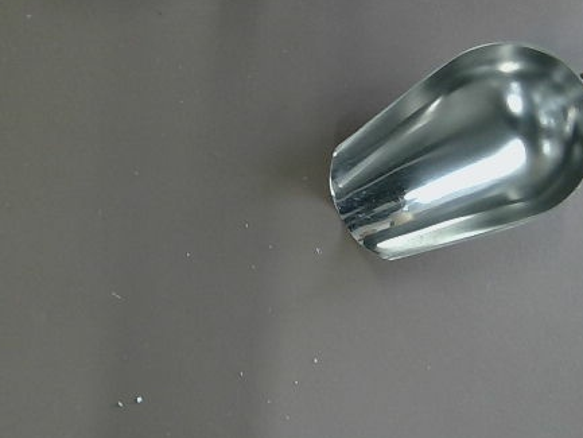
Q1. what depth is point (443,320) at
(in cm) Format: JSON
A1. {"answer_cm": 35.8}

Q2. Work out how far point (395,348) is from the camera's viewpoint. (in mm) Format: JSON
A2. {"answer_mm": 360}

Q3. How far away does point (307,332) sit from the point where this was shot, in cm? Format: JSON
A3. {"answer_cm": 36.4}

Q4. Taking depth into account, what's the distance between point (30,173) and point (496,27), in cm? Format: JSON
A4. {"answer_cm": 28.9}

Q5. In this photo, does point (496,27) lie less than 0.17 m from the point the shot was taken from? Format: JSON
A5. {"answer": false}

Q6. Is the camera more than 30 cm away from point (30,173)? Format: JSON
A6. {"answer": true}

